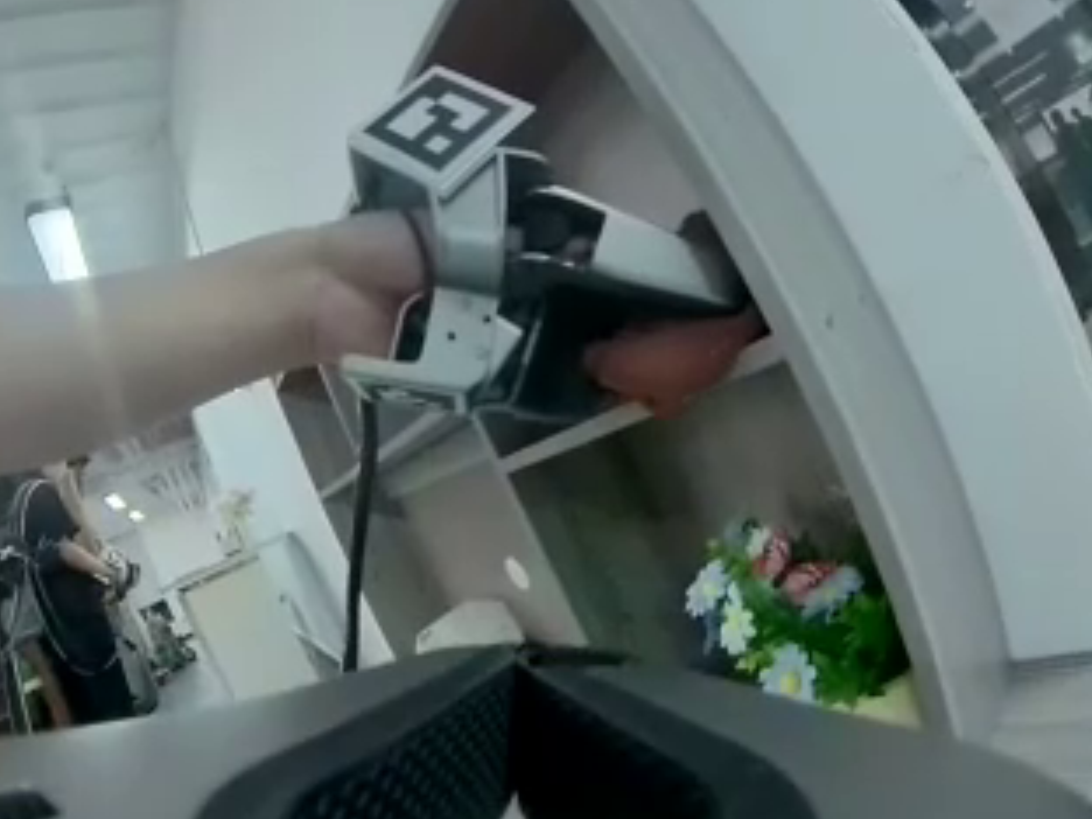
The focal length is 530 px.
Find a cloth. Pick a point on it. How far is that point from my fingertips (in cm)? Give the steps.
Where the fingertips would meet: pixel (482, 630), depth ~ 10.7 cm
Cloth: pixel (691, 355), depth ~ 22.4 cm
Ahead = object depth - fingertip depth = 22.4 - 10.7 = 11.7 cm
Right of the fingertips ~ 8.4 cm
Down from the fingertips ~ -6.5 cm
Distance = sqrt(ahead**2 + right**2 + down**2) = sqrt(11.7**2 + 8.4**2 + (-6.5)**2) = 15.8 cm
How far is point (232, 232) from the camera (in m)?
1.465
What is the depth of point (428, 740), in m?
0.075
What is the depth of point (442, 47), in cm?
32.8
